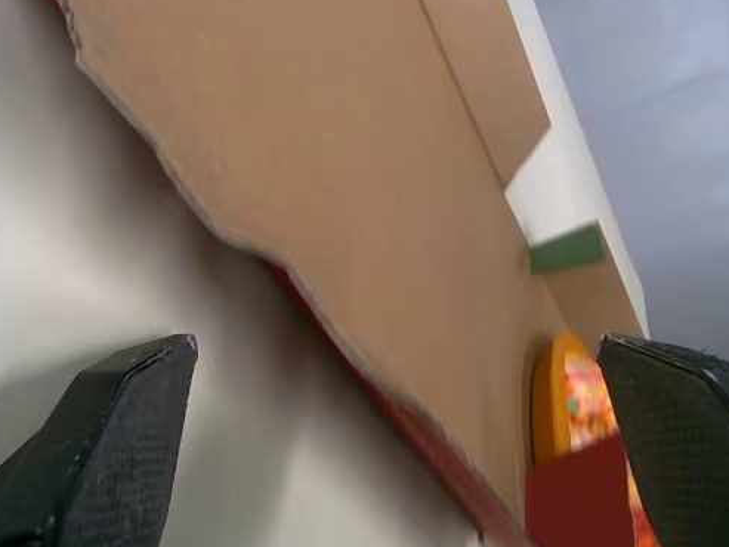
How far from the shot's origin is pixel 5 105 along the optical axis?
0.087m

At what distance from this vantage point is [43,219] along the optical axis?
0.089 meters

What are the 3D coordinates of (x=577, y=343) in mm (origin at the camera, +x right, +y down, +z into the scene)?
(113, 38, 313)

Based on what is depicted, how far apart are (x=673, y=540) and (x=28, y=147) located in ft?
0.361

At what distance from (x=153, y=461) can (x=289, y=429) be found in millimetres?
50

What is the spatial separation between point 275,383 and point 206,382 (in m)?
0.020

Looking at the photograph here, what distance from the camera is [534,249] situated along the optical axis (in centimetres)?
35.0

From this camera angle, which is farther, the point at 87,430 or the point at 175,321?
the point at 175,321

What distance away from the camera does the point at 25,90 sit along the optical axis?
0.295 ft

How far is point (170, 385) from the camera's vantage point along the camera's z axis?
0.083m

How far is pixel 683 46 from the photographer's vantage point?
31.56 inches

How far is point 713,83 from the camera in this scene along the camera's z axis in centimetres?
82.3

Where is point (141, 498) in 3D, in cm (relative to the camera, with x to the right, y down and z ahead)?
(-2.8, 2.9, 7.1)

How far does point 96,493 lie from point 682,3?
91.4 centimetres

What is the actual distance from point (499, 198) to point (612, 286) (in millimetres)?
107

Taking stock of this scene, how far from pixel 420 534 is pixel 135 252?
113mm

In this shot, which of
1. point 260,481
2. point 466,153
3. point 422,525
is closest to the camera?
point 260,481

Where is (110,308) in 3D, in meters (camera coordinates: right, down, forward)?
(-0.042, 0.006, 0.095)

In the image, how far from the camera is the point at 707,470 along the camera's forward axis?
0.072m

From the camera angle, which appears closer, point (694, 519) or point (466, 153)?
point (694, 519)

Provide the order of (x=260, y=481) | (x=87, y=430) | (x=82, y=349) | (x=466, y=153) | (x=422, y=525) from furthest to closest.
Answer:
1. (x=466, y=153)
2. (x=422, y=525)
3. (x=260, y=481)
4. (x=82, y=349)
5. (x=87, y=430)

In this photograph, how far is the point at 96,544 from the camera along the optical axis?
59 mm

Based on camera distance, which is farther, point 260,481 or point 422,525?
point 422,525
